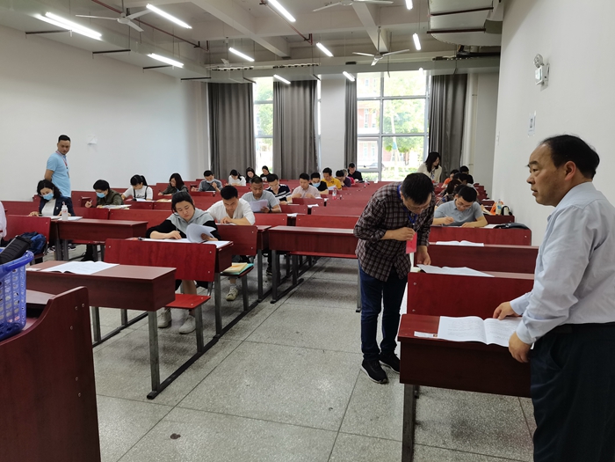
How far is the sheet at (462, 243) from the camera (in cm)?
380.3
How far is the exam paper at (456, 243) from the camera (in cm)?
380.3
